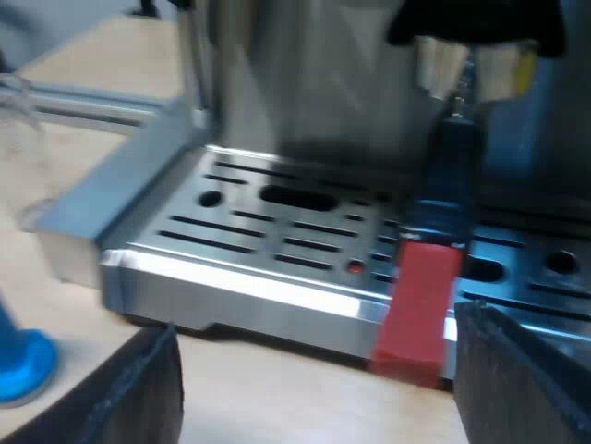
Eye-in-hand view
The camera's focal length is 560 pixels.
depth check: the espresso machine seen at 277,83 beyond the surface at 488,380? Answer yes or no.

Yes.

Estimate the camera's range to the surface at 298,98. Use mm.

Roughly 380 mm.

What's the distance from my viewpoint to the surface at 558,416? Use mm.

Roughly 74 mm.

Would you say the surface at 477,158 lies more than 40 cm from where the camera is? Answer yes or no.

No.

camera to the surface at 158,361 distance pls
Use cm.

Roughly 10.5 cm.

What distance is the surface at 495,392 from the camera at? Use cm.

Roughly 9.5 cm.

